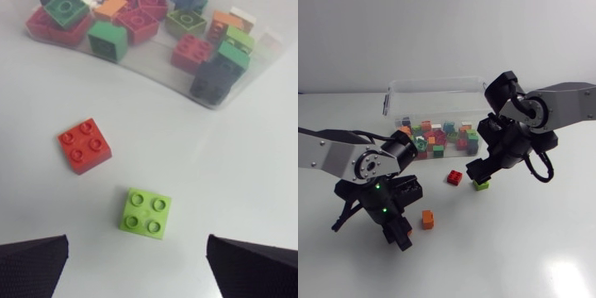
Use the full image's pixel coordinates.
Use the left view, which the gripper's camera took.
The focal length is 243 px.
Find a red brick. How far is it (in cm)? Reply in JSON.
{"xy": [85, 144], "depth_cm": 17.9}
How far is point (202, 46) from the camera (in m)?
0.140
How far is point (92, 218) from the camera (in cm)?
18.7
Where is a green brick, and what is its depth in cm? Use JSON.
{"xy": [147, 213], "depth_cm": 17.1}
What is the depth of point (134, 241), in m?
0.185
